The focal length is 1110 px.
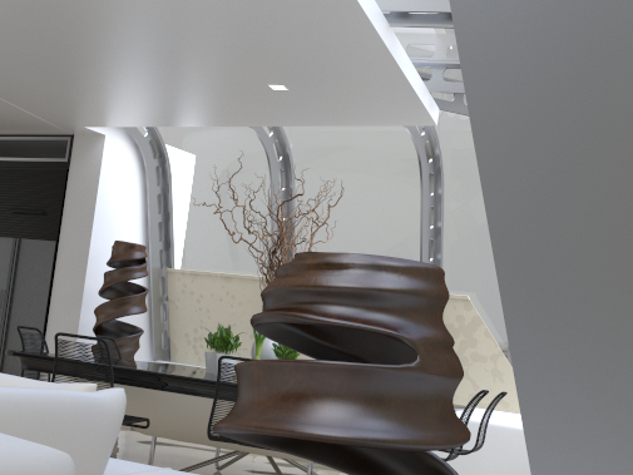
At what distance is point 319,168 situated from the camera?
1083cm

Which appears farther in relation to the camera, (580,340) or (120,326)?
(120,326)

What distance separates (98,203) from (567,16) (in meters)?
10.8

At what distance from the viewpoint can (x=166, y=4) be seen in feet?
21.5

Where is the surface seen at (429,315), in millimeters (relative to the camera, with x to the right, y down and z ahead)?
(280, 196, 2831)

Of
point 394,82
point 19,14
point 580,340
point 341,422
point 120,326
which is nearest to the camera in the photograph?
point 580,340

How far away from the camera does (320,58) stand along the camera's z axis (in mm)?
7347

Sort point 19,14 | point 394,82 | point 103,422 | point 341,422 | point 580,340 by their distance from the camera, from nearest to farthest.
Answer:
point 580,340
point 103,422
point 341,422
point 19,14
point 394,82

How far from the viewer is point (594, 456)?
415mm

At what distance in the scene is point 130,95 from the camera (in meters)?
9.09

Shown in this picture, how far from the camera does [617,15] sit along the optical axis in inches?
17.2

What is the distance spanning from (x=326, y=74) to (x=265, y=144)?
294cm

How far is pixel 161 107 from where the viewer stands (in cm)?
939

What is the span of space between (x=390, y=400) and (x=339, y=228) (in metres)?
8.15

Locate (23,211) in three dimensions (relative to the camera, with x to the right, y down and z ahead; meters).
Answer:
(-3.04, -0.28, 11.34)

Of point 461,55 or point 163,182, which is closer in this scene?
point 461,55

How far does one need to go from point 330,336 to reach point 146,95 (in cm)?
617

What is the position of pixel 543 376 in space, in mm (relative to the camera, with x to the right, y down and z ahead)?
(84, 52, 424)

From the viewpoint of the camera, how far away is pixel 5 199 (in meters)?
11.5

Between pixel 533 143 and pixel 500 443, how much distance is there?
9.46 metres

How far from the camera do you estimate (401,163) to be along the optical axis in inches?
409

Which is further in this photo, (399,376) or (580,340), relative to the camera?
(399,376)

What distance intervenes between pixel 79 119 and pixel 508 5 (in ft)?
33.6
